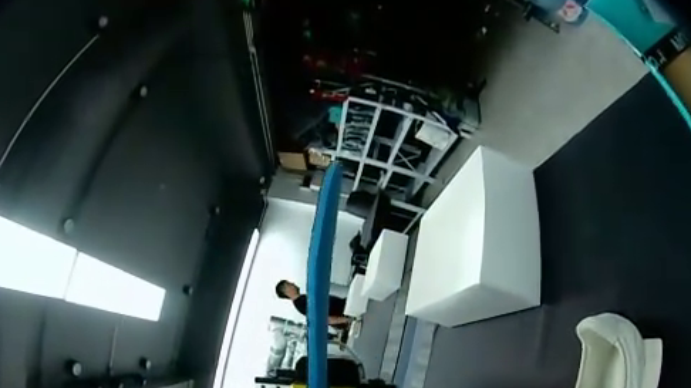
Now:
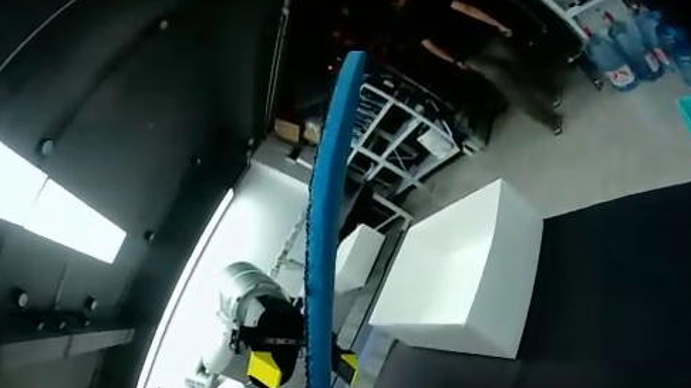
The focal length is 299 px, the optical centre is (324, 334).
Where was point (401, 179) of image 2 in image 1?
[413, 179]
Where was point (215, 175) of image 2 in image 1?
[237, 219]
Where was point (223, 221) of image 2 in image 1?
[257, 258]
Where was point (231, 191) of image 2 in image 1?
[256, 230]
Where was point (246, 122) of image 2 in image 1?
[252, 164]
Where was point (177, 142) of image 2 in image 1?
[191, 197]
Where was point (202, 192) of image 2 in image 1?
[229, 238]
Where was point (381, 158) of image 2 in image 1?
[388, 164]
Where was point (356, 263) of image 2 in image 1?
[388, 268]
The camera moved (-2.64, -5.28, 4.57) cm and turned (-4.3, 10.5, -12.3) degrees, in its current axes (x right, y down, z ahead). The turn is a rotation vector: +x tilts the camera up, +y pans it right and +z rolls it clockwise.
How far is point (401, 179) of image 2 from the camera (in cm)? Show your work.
In image 1: (413, 179)
Lens distortion: too large to triangulate
Depth by eye ≈ 410.4 cm
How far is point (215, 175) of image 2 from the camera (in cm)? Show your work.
In image 1: (237, 219)
Lens distortion: too large to triangulate
Depth by eye ≈ 437.3 cm
